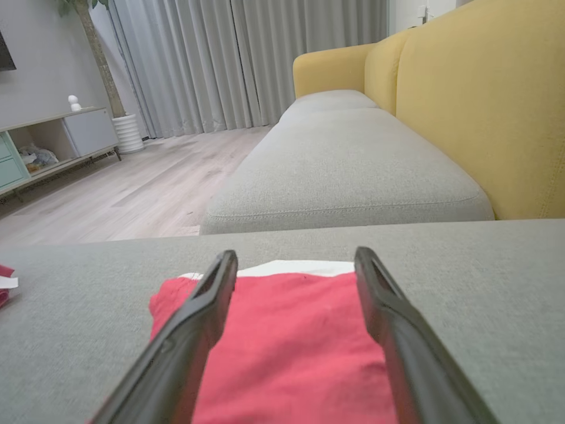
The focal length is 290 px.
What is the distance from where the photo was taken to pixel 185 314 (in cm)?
7.9

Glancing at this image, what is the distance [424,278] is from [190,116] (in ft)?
12.880

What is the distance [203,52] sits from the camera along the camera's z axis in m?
3.430

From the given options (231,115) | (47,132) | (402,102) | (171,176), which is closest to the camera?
(402,102)

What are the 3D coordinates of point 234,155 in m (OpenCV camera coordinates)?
(-0.396, -0.465, 2.465)

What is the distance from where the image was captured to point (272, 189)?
1.913 ft

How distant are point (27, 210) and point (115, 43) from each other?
97.13 inches

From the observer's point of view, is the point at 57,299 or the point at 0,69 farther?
the point at 0,69

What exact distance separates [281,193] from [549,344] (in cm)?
44.9

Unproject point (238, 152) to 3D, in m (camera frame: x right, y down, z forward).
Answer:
(-0.377, -0.502, 2.533)

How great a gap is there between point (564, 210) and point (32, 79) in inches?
132.98

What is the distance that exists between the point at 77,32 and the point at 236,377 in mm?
3898

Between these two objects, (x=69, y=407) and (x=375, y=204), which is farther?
(x=375, y=204)

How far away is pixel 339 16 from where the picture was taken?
3116mm

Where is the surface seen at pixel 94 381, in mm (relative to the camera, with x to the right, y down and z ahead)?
(-133, 119, 196)

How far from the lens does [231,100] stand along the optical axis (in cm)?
360.2

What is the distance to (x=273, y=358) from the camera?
0.525ft

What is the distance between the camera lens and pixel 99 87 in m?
3.174

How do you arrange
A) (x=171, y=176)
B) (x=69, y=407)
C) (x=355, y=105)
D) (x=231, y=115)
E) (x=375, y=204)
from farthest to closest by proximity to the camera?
(x=231, y=115) > (x=171, y=176) > (x=355, y=105) > (x=375, y=204) > (x=69, y=407)

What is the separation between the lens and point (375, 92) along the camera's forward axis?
182.8 cm

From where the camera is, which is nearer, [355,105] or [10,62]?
[355,105]

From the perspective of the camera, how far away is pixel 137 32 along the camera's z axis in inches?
134.89

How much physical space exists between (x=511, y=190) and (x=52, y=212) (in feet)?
7.335
